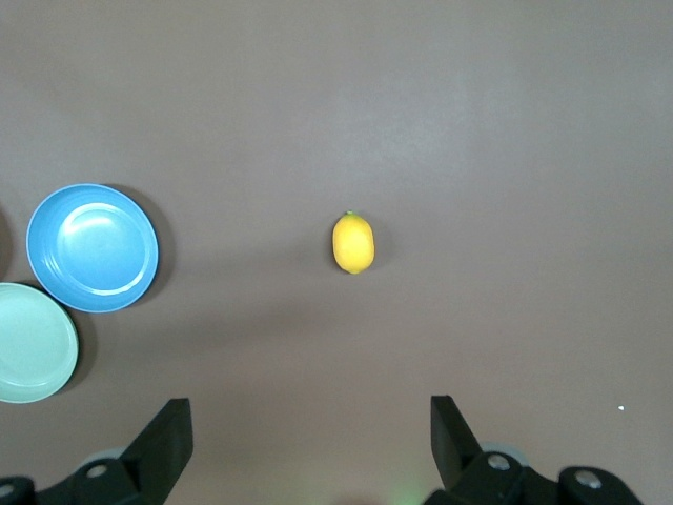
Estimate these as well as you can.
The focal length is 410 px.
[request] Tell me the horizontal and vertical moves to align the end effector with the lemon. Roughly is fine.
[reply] Adjust 0.03 meters to the right and 0.04 meters up.
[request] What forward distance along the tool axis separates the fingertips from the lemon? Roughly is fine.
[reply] 0.41 meters from the fingertips.
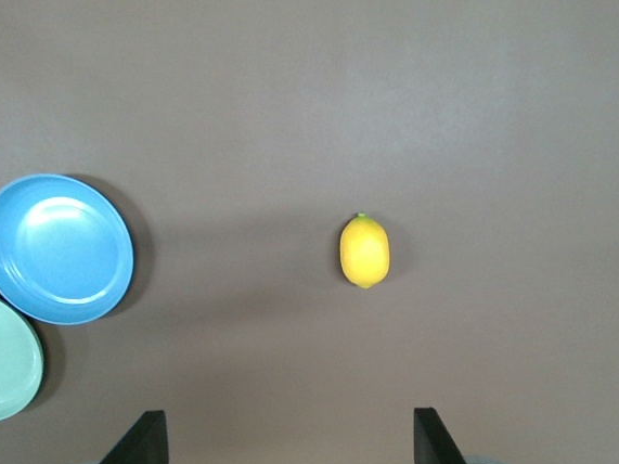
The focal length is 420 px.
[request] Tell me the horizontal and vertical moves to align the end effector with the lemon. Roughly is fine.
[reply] Adjust 0.07 meters to the right and 0.05 meters up.
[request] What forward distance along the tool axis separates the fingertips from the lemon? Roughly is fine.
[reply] 0.33 meters from the fingertips.
